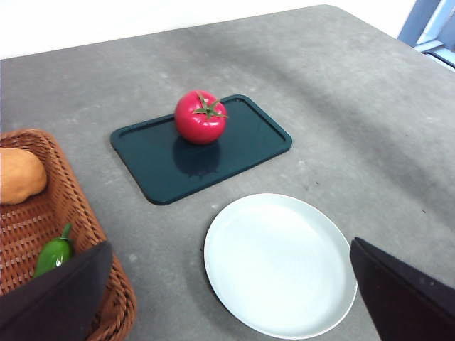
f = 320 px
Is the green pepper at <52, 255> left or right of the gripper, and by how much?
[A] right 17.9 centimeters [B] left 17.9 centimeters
B
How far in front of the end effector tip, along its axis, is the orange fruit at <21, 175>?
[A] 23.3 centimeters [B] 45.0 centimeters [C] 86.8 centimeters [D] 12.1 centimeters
A
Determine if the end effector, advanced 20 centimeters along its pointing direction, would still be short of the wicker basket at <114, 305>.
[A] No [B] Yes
A
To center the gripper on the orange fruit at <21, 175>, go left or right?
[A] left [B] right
A
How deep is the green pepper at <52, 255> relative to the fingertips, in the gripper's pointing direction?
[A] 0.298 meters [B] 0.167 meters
B
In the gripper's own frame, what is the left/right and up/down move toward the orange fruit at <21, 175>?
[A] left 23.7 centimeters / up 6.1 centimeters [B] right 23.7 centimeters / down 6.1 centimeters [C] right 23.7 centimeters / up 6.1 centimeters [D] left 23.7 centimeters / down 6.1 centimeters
D
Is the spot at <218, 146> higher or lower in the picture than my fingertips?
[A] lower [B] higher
B
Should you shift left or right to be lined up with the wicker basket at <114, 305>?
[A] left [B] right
A
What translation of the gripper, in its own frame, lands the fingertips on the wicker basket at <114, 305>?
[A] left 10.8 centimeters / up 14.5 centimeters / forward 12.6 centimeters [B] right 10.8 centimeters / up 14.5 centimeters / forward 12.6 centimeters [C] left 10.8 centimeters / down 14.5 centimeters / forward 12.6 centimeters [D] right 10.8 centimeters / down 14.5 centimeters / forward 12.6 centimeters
C
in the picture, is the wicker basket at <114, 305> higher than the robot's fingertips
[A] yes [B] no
B
